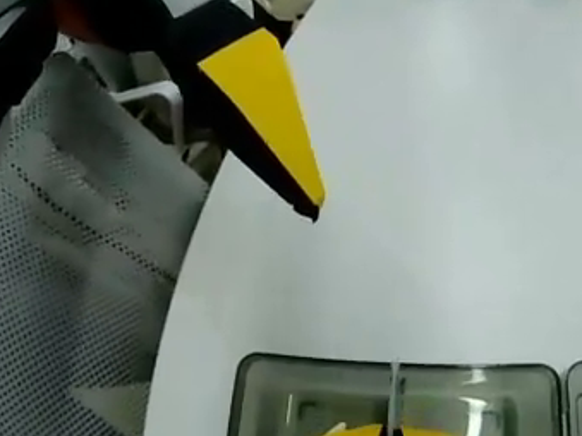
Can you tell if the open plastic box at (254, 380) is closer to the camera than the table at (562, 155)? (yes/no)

yes

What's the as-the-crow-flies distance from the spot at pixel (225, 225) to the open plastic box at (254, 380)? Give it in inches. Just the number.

5.1

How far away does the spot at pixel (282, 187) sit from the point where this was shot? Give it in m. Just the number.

0.086

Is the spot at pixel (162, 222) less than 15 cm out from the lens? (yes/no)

no

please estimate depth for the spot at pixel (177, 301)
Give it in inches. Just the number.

8.4

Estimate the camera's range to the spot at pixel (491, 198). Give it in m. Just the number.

0.193

